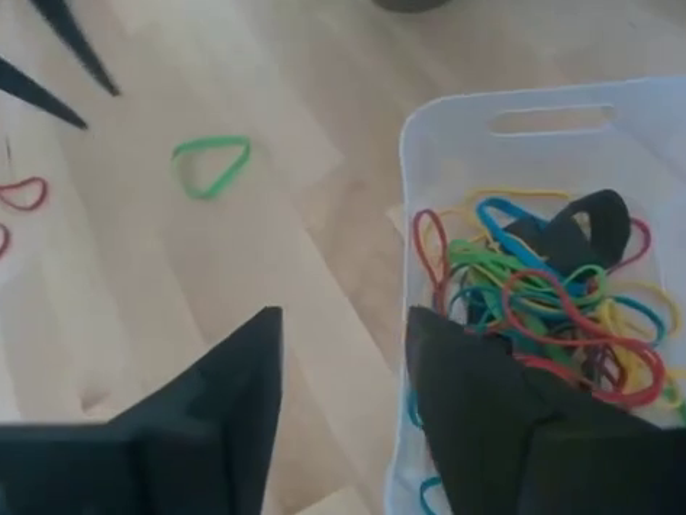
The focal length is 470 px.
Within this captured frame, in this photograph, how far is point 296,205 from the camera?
1.035 ft

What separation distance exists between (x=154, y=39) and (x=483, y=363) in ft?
1.41

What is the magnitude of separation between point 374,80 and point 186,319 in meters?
0.21

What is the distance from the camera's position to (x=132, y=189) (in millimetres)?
348

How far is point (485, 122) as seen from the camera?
0.790 feet

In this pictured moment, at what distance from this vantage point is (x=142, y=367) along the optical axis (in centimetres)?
29.7

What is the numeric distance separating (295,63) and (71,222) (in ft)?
0.70

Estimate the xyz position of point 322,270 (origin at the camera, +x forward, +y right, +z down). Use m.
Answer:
(0.296, -0.013, 0.008)

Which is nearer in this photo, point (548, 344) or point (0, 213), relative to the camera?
point (548, 344)

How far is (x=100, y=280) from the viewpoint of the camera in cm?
32.6

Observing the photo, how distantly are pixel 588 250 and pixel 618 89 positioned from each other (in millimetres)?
72

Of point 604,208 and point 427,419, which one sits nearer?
point 427,419

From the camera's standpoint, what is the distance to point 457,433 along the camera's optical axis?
0.264ft

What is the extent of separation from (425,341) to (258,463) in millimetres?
38

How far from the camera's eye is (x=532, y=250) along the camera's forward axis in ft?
0.80

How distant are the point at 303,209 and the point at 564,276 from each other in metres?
0.16

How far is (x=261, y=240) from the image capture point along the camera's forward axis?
312mm

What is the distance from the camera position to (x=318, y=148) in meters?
0.33

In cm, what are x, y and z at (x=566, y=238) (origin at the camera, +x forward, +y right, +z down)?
(23.8, 10.7, -0.9)

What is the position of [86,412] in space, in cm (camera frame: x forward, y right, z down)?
(29.4, -16.8, 10.2)

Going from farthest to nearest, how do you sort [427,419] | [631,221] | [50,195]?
[50,195]
[631,221]
[427,419]

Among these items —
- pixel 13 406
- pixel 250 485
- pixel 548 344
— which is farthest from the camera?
pixel 13 406
